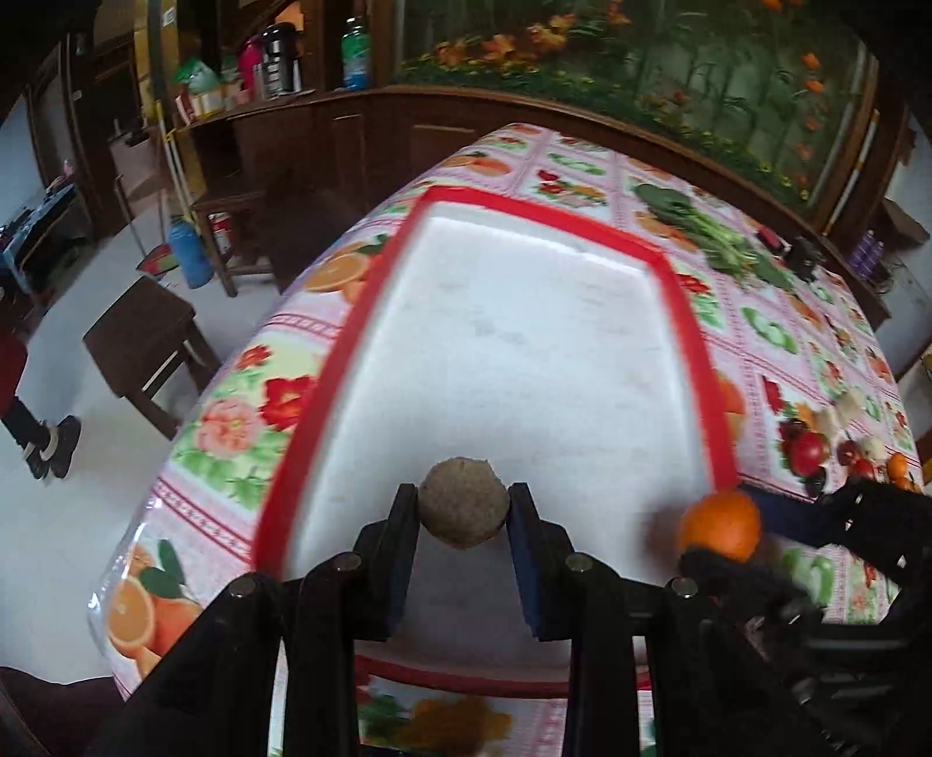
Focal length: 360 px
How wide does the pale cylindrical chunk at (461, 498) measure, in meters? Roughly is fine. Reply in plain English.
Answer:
The pale cylindrical chunk at (461, 498): about 0.03 m.
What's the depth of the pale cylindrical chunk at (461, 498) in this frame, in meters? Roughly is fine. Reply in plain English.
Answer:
0.11 m or so.
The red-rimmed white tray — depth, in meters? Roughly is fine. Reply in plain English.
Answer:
It's roughly 0.20 m from the lens.
